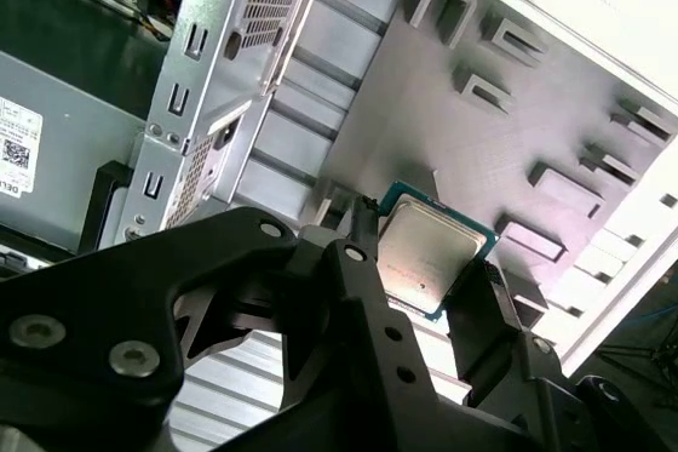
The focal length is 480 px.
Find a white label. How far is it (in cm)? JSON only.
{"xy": [19, 124], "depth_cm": 19.8}
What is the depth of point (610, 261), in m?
0.41
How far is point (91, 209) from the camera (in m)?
0.20
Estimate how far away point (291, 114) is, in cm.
34.9
